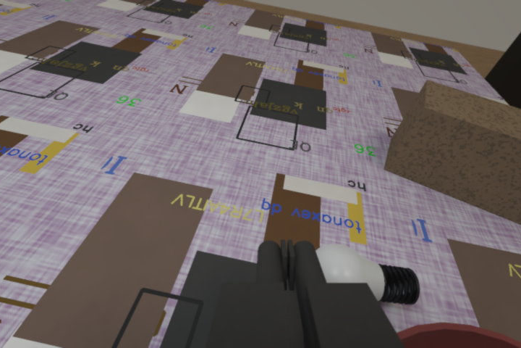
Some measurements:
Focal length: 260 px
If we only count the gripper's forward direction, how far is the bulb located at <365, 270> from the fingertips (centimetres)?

3.6 centimetres

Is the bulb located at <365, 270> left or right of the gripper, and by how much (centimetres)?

Right: 5.7 centimetres

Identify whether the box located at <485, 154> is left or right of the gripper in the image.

Right

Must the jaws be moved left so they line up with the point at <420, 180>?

No

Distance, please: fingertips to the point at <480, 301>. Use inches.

7.7 inches

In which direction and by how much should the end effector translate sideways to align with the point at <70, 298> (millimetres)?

Left: 144 millimetres

